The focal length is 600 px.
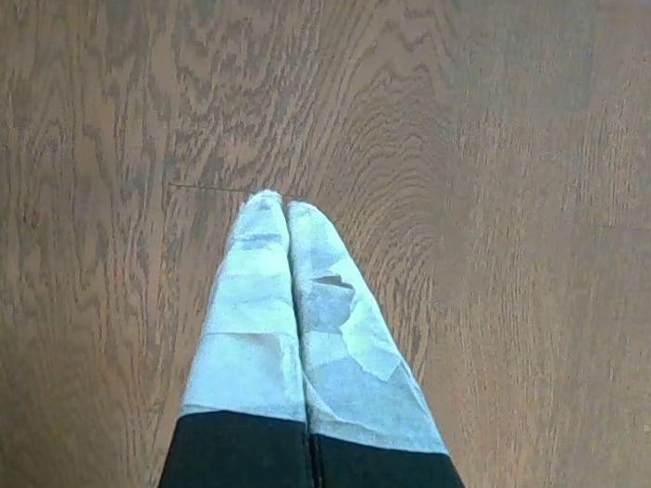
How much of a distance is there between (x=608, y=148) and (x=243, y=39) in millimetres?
364

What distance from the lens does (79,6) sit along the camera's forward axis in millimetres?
523

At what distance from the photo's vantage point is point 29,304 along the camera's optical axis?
526mm

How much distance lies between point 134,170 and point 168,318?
0.142 m

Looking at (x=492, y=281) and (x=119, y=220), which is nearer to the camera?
(x=119, y=220)

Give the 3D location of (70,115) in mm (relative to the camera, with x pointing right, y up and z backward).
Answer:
(-236, 120, -526)

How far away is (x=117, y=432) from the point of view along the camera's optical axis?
21.53 inches

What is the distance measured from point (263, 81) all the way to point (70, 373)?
0.331 meters

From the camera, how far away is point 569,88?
1.998ft

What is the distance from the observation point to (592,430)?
634mm

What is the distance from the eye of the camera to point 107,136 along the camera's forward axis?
53.3 cm

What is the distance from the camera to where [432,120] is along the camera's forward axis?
586 mm

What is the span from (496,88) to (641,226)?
195 mm

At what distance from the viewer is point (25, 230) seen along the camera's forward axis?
52.2 cm

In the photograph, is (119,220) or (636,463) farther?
(636,463)

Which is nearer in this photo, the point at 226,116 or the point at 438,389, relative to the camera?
the point at 226,116

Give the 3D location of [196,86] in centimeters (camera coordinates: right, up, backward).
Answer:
(-12.0, 14.7, -54.5)

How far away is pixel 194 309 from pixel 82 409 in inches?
5.70

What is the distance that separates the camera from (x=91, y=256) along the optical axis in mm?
534

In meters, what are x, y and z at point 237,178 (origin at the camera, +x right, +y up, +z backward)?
(-0.083, 0.062, -0.556)

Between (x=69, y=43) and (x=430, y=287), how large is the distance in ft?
1.344
